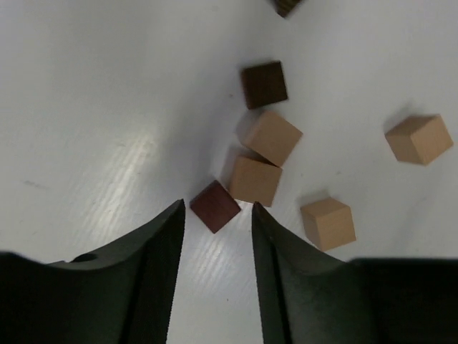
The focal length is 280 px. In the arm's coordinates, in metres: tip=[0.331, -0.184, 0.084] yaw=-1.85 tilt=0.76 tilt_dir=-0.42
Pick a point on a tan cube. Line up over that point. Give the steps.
Tan cube: at (420, 139)
Going straight down, the gripper lands at: (209, 185)
Offset right in the picture ≈ 0.161 m
Offset up in the picture ≈ 0.037 m
Picture right, in the arm's axes = (cos(yaw), sin(yaw)) = (cos(-1.85), sin(-1.85)) = (-0.276, -0.961)
Picture up, in the arm's axes = (-sin(yaw), cos(yaw)) = (0.961, -0.276)
Move = offset right × picture right + offset up × picture up = 0.161 × (-0.276, -0.961) + 0.037 × (0.961, -0.276) = (-0.009, -0.165) m
New position = tip + move = (0.331, -0.184) + (-0.009, -0.165) = (0.322, -0.349) m
Distance to move = √((-0.009)² + (-0.165)²) = 0.165 m
Lined up before moving (within 0.02 m)? 0.165 ≥ 0.02, so no
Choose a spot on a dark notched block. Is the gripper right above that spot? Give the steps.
Dark notched block: at (213, 206)
Going straight down, the gripper lands at: (209, 185)
Offset right in the picture ≈ 0.002 m
Offset up in the picture ≈ -0.015 m
Picture right, in the arm's axes = (cos(yaw), sin(yaw)) = (cos(-1.85), sin(-1.85)) = (-0.276, -0.961)
Picture up, in the arm's axes = (-sin(yaw), cos(yaw)) = (0.961, -0.276)
Move = offset right × picture right + offset up × picture up = 0.002 × (-0.276, -0.961) + (-0.015) × (0.961, -0.276) = (-0.015, 0.002) m
New position = tip + move = (0.331, -0.184) + (-0.015, 0.002) = (0.316, -0.182) m
Distance to move = √((-0.015)² + 0.002²) = 0.015 m
Lined up (within 0.02 m)? 0.015 < 0.02, so yes
